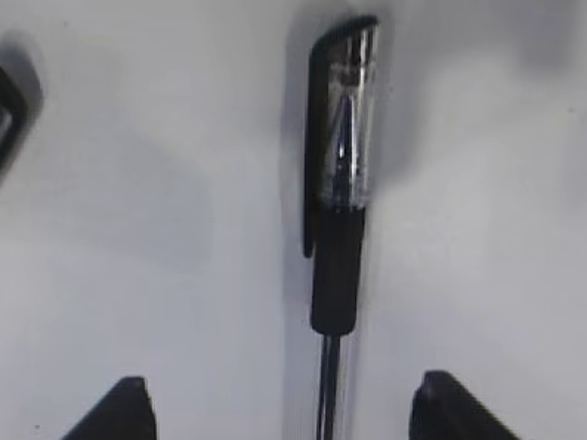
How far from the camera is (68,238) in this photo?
0.539 ft

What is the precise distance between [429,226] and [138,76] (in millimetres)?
70

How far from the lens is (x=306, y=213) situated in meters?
0.156

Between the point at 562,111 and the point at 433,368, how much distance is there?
0.217 ft

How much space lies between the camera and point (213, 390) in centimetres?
17.9

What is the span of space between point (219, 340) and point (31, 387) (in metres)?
0.050

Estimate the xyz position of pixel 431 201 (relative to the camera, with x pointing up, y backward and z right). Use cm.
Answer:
(0.4, -15.7, 3.0)

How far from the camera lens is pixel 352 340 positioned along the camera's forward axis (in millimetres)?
172

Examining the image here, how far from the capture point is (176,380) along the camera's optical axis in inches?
7.02

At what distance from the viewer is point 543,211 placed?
157 mm

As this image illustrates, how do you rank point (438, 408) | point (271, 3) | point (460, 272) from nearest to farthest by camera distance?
1. point (438, 408)
2. point (271, 3)
3. point (460, 272)

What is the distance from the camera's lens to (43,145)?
0.512ft

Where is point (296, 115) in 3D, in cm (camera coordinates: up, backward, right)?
(2.2, -15.1, 0.1)

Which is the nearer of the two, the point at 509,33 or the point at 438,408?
the point at 438,408

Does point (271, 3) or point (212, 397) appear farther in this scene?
point (212, 397)

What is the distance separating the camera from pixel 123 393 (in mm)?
107

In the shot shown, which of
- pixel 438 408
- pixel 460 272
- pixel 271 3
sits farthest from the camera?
pixel 460 272

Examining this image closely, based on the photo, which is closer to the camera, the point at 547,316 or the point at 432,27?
the point at 432,27

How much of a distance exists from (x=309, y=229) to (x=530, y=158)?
0.158 feet

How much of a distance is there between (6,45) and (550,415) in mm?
149

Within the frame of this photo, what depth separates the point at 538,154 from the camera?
0.152 meters

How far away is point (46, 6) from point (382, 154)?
0.074 metres

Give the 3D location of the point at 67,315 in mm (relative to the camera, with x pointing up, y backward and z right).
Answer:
(-23, -172, -54)
